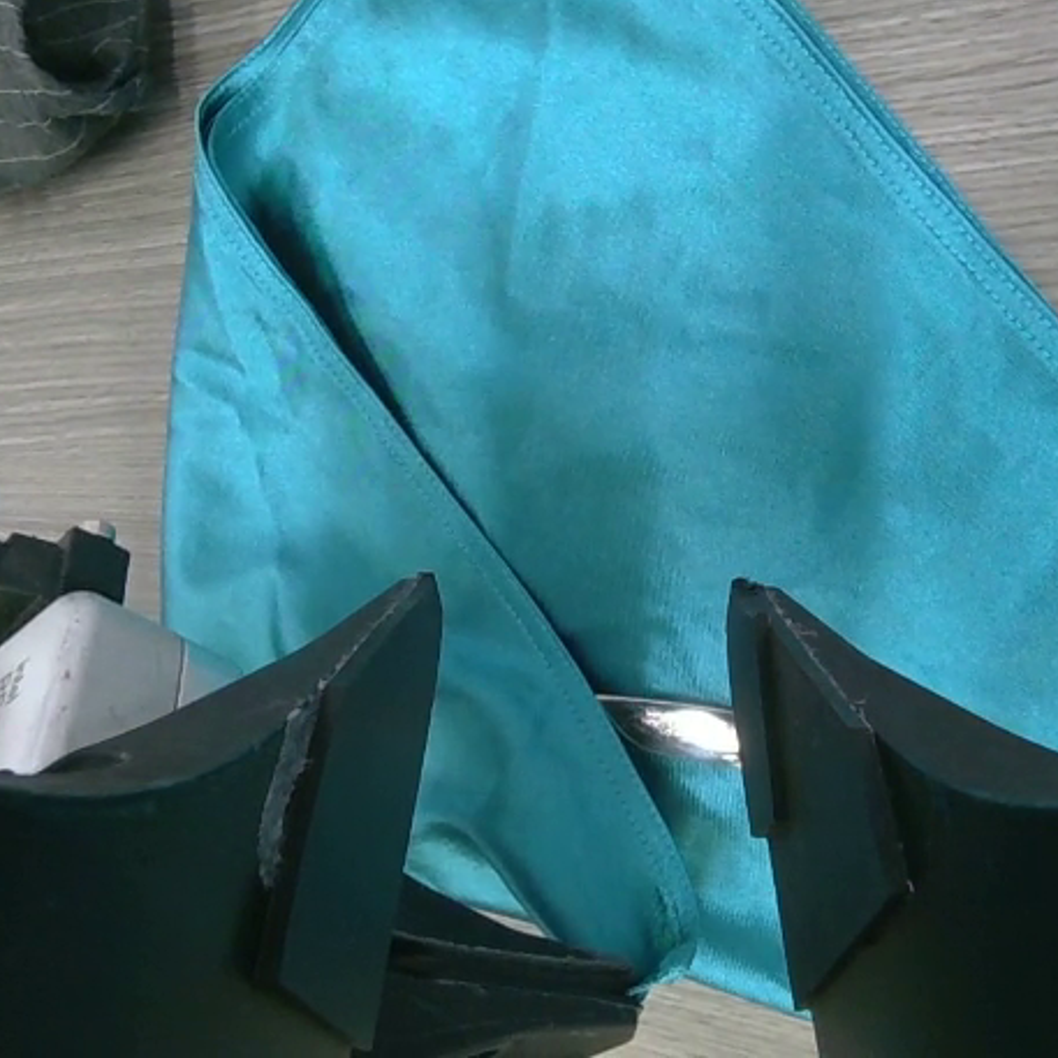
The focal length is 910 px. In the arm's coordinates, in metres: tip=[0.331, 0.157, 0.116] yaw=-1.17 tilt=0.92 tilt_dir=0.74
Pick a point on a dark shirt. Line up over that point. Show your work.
Dark shirt: at (3, 56)
Where the gripper would land: (741, 559)
Error right in the picture ≈ -0.193 m
Error up in the picture ≈ 0.138 m
Picture right, in the arm's axes = (cos(yaw), sin(yaw)) = (cos(-1.17), sin(-1.17)) = (0.390, -0.921)
Picture up, in the arm's axes = (-sin(yaw), cos(yaw)) = (0.921, 0.390)
Move = error right · picture right + error up · picture up = -0.193 · (0.390, -0.921) + 0.138 · (0.921, 0.390) = (0.052, 0.232) m
New position = tip + move = (0.331, 0.157) + (0.052, 0.232) = (0.383, 0.389) m
Distance to move = √(0.052² + 0.232²) = 0.238 m
Lined up before moving (within 0.02 m)? 0.238 ≥ 0.02, so no
